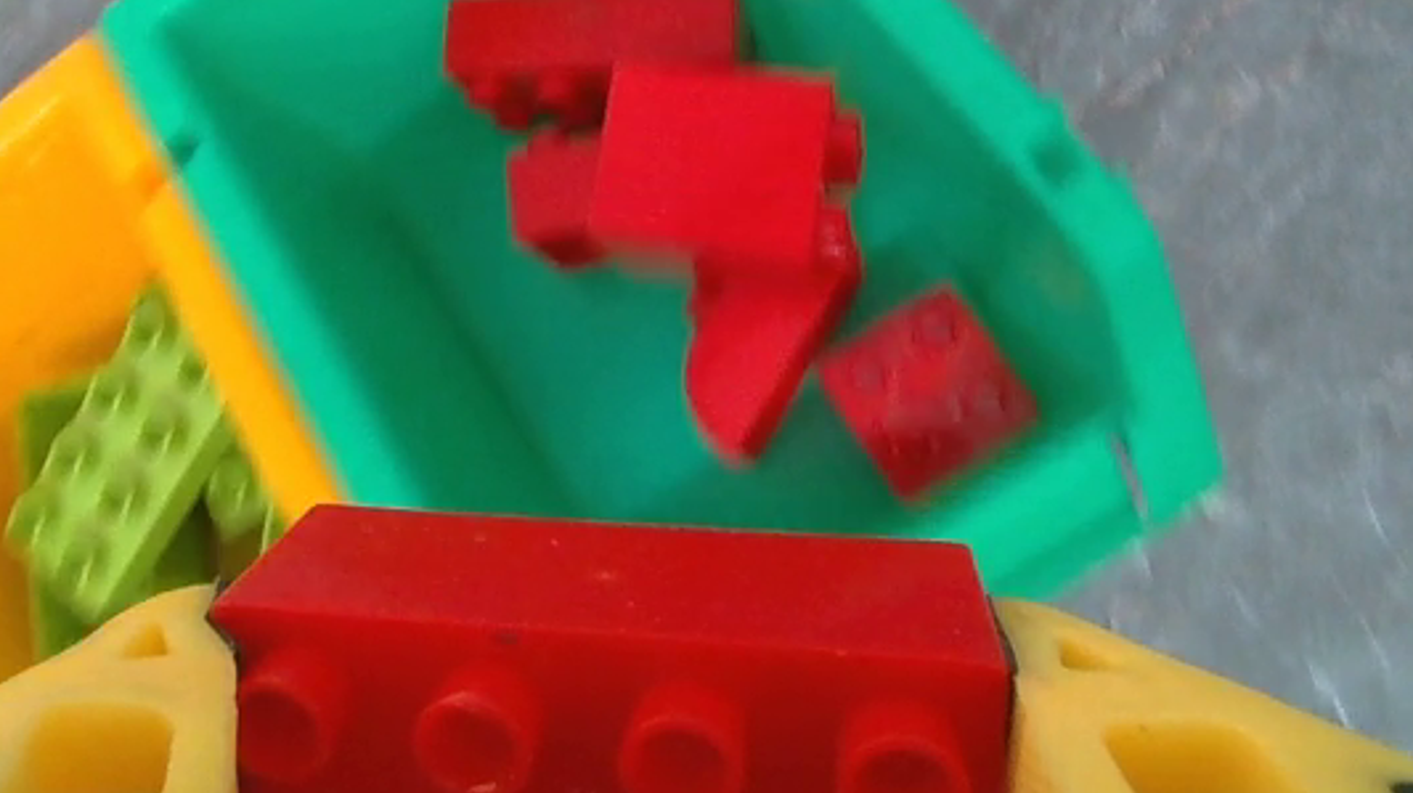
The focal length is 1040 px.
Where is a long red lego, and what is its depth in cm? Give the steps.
Pixel: (611, 656)
Edges: (239, 713), (1011, 713)
Span in the image = 1011 - 239 = 772 px
True span ≈ 5.4 cm
Depth = focal length × true span / span in the image = 1040 × 5.4 / 772 = 7.3 cm
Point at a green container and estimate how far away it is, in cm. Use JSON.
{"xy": [359, 255], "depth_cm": 20.9}
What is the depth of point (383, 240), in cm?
23.2
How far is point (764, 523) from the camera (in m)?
0.22
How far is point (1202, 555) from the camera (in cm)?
20.4
